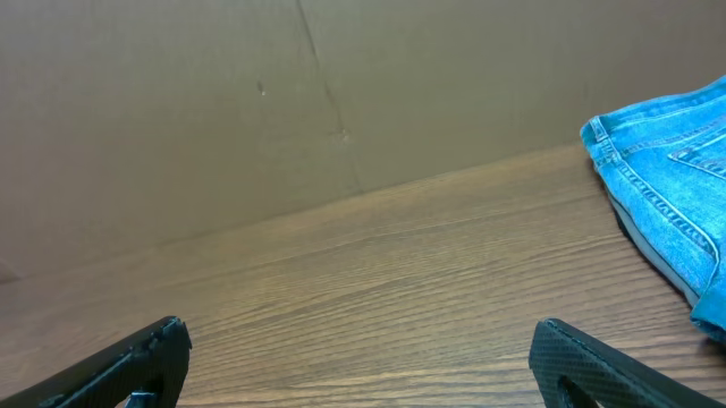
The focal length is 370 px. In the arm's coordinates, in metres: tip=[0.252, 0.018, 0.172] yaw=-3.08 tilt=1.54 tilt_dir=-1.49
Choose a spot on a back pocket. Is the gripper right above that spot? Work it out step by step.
Back pocket: pixel (701, 154)
Where the gripper would land: below the image
Error right in the image ≈ 0.309 m
Error up in the image ≈ 0.282 m
Image right, in the arm's axes = (cos(yaw), sin(yaw)) = (cos(-3.08), sin(-3.08)) = (-0.998, -0.062)
Image up, in the arm's axes = (-sin(yaw), cos(yaw)) = (0.062, -0.998)
Move = error right × image right + error up × image up = 0.309 × (-0.998, -0.062) + 0.282 × (0.062, -0.998) = (-0.291, -0.301) m
New position = tip + move = (0.252, 0.018) + (-0.291, -0.301) = (-0.039, -0.283) m
Length of the move = √((-0.291)² + (-0.301)²) = 0.419 m
Lined up (within 0.02 m)? 0.419 ≥ 0.02, so no
